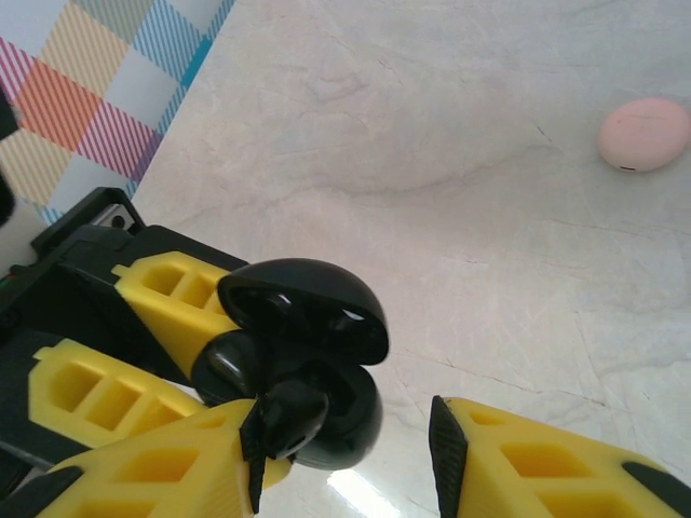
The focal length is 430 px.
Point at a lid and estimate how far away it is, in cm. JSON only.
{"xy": [310, 302], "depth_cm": 9.9}
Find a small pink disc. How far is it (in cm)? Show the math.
Location: (646, 134)
Edge pixels: (644, 98), (644, 171)
Apparent size = 171 - 98 = 73 px
Physical size ≈ 4.9 cm
Depth = focal length · physical size / apparent size = 430 · 4.9 / 73 = 28.9 cm
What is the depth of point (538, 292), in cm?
29.5
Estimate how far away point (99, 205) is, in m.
0.15
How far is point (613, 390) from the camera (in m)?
0.26
